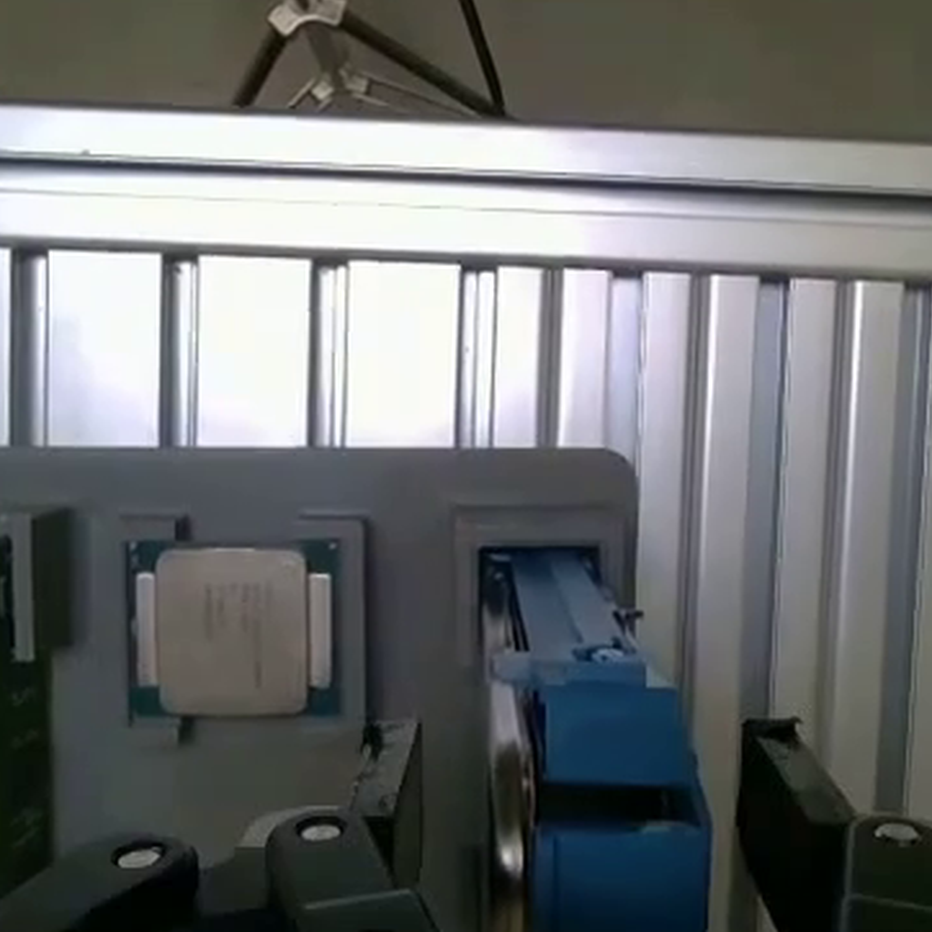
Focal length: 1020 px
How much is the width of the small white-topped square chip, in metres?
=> 0.038
